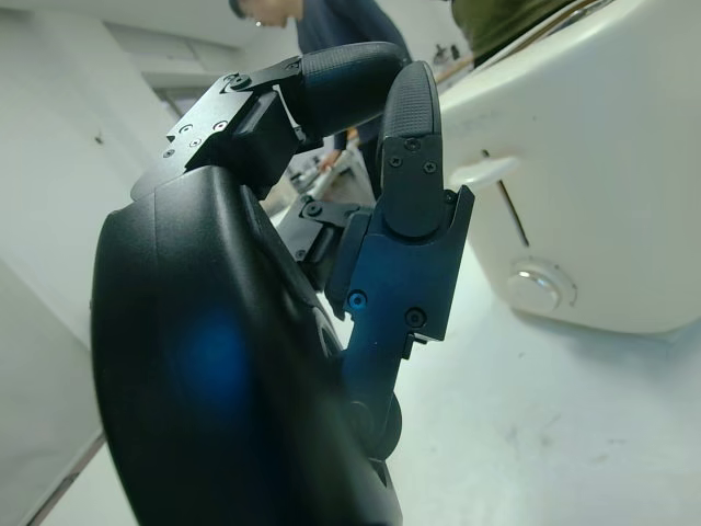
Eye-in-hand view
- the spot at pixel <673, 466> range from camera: 13.6cm
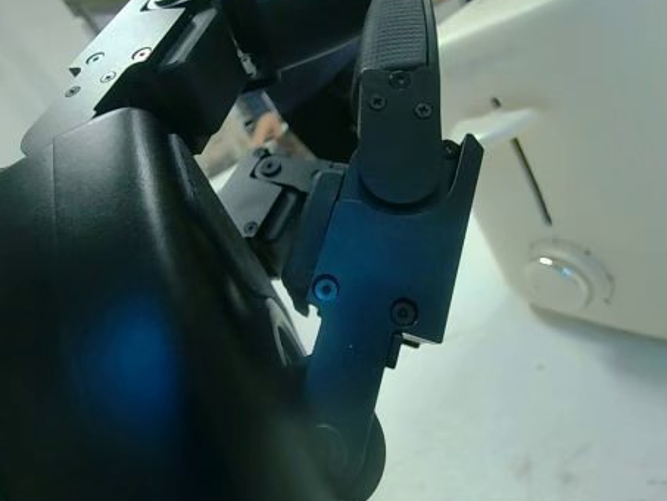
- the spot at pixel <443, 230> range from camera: 6.0cm
